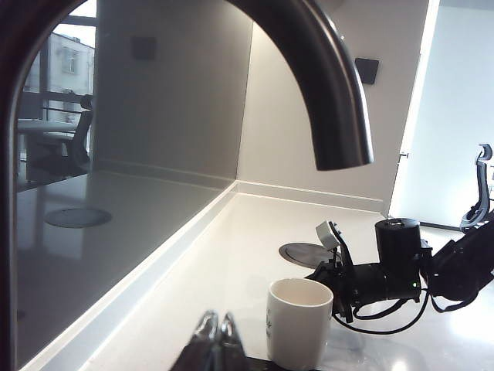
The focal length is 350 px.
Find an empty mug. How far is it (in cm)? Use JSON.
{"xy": [299, 323], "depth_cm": 44.1}
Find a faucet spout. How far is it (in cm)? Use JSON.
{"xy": [328, 93], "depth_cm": 13.8}
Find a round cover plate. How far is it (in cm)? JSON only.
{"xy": [302, 253], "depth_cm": 84.9}
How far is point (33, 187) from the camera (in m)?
0.337
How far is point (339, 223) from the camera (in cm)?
113.7
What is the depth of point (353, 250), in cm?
91.4
